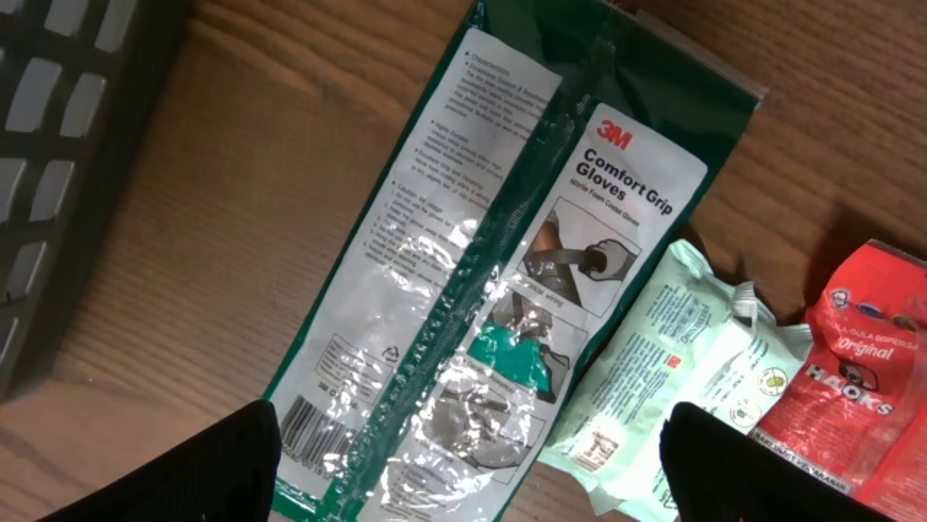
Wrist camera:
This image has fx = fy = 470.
Relative to the green glove package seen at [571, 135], the gripper is on the left.
The vertical direction in the picture that takes the pack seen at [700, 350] to the green glove package is up.
Horizontally, the gripper falls on this side of the pack in the photo: left
